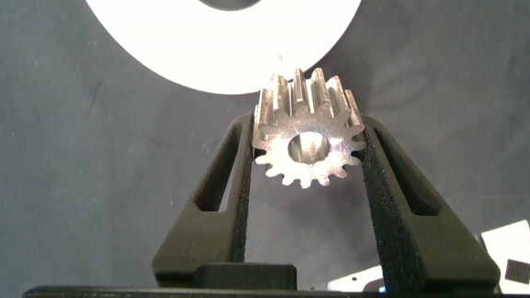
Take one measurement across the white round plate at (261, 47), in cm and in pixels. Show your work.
Physical size ≈ 12.3 cm
Edges: (108, 31), (343, 31)
Apparent size = 343 − 108 = 235 px
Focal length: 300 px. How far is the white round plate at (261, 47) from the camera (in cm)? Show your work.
Depth = focal length × physical size ÷ apparent size = 300 × 12.3 ÷ 235 = 15.7 cm
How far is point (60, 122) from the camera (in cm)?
18.2
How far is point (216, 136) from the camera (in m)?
0.20
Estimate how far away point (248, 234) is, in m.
0.26
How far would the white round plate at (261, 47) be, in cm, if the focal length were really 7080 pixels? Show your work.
Depth = focal length × physical size ÷ apparent size = 7080 × 12.3 ÷ 235 = 370.6 cm
